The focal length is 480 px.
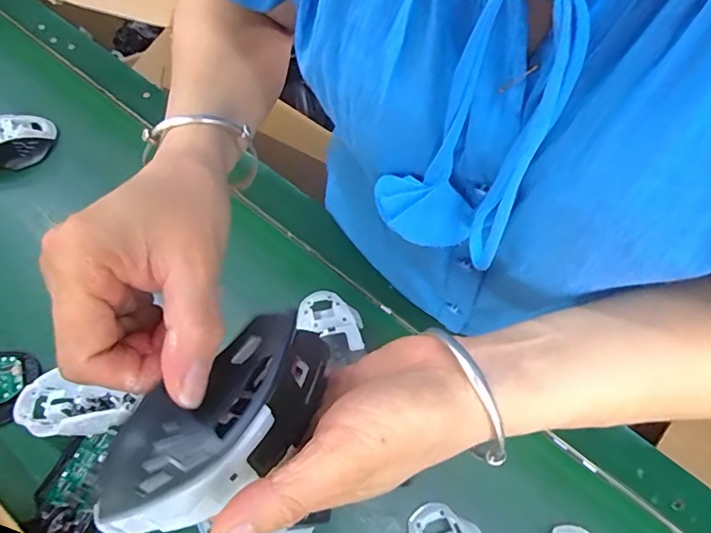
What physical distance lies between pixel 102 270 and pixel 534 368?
17.7 cm

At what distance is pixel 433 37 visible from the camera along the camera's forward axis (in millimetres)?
184

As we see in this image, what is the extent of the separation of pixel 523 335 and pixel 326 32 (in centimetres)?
16.2

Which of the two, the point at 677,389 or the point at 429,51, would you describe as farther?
the point at 677,389

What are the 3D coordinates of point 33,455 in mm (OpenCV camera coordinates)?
(-303, 178, 440)

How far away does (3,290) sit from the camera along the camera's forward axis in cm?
51.7

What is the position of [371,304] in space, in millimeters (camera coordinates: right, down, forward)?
(16, 41, 517)

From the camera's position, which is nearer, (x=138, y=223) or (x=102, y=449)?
(x=138, y=223)

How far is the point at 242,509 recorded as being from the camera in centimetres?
17.0

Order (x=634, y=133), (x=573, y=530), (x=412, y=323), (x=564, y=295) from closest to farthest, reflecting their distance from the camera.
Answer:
(x=634, y=133)
(x=564, y=295)
(x=573, y=530)
(x=412, y=323)

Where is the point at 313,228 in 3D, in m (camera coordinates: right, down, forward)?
(-0.048, -0.043, 0.540)

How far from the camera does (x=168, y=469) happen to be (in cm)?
16.9

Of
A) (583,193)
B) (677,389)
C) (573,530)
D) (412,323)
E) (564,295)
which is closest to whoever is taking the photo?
(583,193)

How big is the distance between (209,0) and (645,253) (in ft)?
0.930

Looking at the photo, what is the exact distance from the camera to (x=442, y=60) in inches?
7.46

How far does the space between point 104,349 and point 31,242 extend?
1.568ft

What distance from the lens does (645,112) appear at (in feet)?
0.518

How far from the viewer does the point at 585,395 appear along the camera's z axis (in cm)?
21.2

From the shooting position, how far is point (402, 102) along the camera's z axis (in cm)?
20.6

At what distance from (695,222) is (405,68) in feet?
0.389

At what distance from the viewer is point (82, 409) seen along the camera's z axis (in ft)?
1.453

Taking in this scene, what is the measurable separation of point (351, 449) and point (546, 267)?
0.130 m
